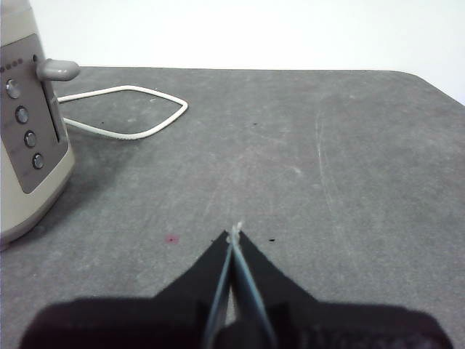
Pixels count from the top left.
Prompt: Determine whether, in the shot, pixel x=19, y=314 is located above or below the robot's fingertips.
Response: Pixel x=19, y=314 appears below the robot's fingertips in the shot.

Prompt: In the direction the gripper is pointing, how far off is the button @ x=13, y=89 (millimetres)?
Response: About 131 millimetres.

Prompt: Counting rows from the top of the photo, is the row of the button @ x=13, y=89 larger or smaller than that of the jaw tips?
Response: The row number is smaller for the button @ x=13, y=89.

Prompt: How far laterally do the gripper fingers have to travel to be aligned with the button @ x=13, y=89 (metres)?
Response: 0.164 metres left or so.

